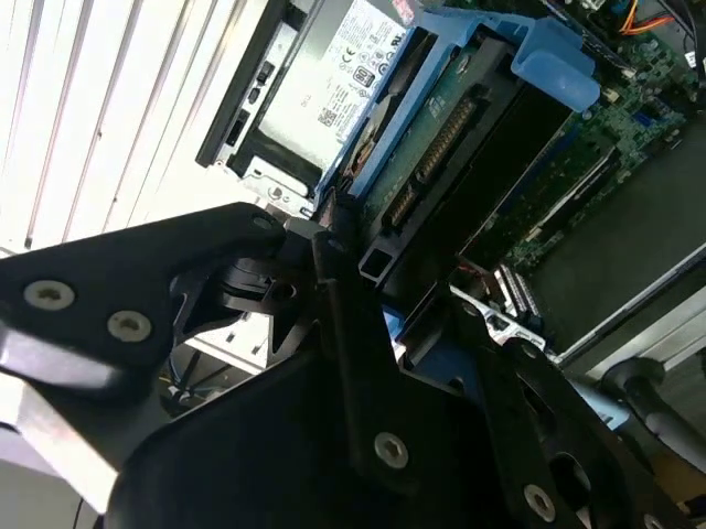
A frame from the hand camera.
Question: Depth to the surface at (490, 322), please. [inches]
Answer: 14 inches

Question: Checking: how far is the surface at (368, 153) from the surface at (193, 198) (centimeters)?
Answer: 38 centimeters

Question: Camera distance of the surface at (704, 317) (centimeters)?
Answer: 55 centimeters

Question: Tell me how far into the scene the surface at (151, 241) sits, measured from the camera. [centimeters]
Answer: 9 centimeters

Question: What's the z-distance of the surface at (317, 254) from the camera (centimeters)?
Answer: 11 centimeters

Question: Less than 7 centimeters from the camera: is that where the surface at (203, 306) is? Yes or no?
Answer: No

